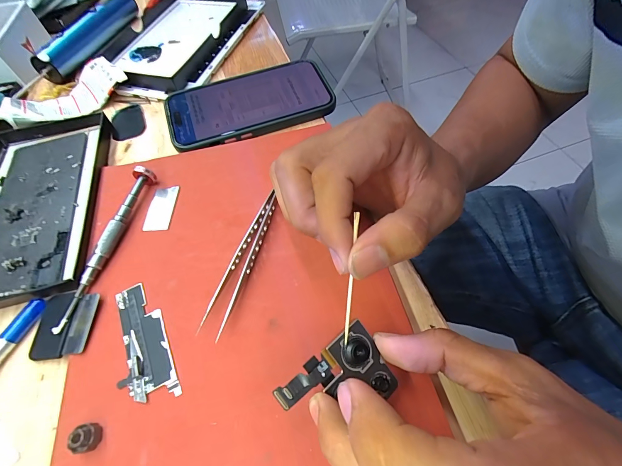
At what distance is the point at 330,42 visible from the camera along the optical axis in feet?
4.372

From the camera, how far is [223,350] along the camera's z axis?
0.579 ft

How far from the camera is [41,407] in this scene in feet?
0.572

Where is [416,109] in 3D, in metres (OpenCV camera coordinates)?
(0.436, -0.509, 1.289)

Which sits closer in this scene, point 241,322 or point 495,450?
point 495,450

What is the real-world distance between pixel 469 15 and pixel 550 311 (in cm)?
177.5

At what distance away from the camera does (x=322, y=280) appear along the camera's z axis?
0.645ft

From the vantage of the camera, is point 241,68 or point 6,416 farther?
point 241,68

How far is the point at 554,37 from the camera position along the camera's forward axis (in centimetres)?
25.6

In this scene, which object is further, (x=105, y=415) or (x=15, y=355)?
(x=15, y=355)

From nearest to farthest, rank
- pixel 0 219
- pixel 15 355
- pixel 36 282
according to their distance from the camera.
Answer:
pixel 15 355 → pixel 36 282 → pixel 0 219

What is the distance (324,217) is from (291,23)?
3.750 ft

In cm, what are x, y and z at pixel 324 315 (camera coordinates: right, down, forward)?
(0.8, 4.9, 18.4)

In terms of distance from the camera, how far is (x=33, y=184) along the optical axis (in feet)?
0.841

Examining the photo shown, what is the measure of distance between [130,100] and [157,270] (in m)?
0.206

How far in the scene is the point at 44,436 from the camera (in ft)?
0.549

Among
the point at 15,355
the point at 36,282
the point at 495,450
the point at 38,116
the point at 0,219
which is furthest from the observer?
the point at 38,116

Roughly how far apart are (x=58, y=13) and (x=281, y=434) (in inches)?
20.04

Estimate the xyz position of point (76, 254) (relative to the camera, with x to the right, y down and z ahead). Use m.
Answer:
(-0.167, 0.016, 0.223)

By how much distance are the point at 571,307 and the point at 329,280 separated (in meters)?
0.289

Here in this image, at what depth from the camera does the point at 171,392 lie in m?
0.168

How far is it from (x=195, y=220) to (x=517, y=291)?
1.224 ft

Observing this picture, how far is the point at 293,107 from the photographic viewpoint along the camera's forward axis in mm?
279
